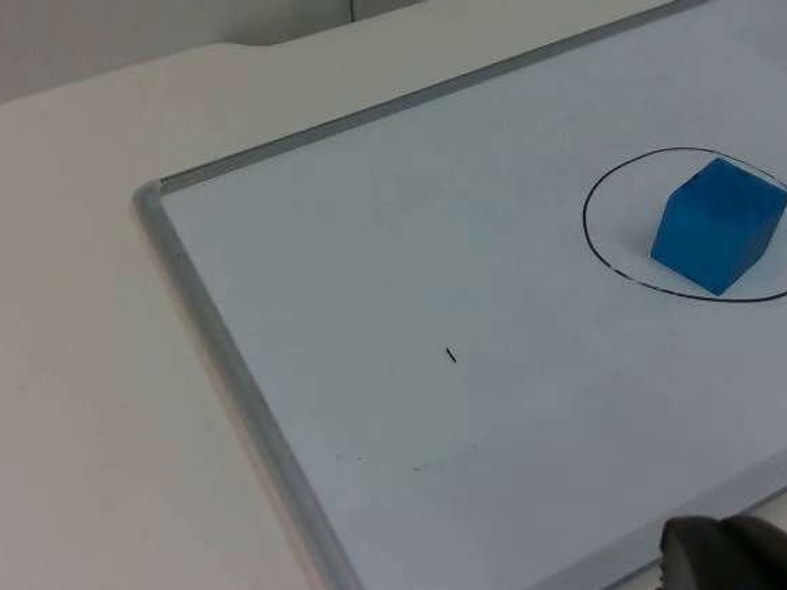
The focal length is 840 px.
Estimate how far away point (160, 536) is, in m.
0.423
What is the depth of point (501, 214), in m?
0.564
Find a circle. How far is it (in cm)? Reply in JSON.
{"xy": [636, 212], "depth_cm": 55.7}
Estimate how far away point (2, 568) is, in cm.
41.5
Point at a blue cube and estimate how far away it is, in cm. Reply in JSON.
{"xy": [721, 217], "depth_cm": 47.7}
